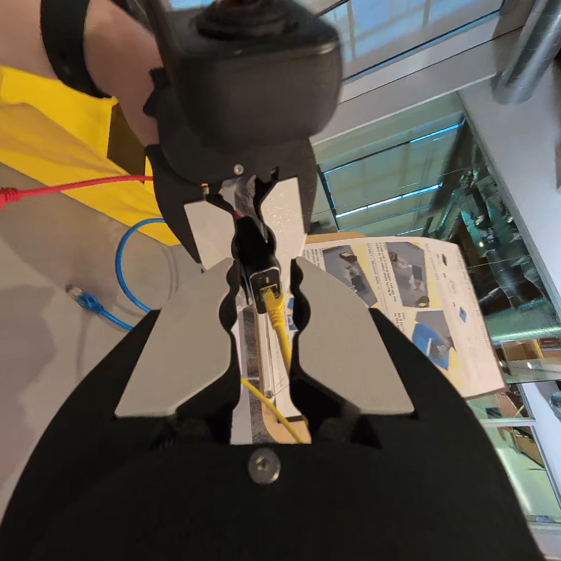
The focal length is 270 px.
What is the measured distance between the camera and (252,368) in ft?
2.326

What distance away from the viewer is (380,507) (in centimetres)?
4.6

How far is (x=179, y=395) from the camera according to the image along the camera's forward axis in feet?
0.216

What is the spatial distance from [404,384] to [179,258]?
0.481 meters

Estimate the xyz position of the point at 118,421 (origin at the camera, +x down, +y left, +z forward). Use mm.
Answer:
(32, 37, 60)

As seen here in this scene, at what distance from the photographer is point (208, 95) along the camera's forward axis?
0.198 ft

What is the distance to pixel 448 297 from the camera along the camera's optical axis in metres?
0.505

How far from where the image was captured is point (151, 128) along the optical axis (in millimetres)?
152

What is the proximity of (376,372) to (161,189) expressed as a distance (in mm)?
137

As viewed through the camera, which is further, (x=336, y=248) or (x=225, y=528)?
(x=336, y=248)

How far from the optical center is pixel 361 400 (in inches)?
2.64

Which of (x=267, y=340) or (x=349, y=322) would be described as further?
(x=267, y=340)

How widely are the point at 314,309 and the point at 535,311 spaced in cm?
438.6

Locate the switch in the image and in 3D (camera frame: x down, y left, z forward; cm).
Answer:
(260, 269), at (-0.8, 1.4, 17.7)

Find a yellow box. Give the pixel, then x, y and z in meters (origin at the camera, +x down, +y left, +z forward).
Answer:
(33,129), at (-0.126, 0.206, 0.214)

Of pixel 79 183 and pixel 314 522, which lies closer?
pixel 314 522

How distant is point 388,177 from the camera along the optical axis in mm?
4838

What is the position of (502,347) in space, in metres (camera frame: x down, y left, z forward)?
(1.133, -3.711, 4.748)

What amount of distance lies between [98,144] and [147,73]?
11.65 inches

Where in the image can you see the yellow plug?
(272, 300)
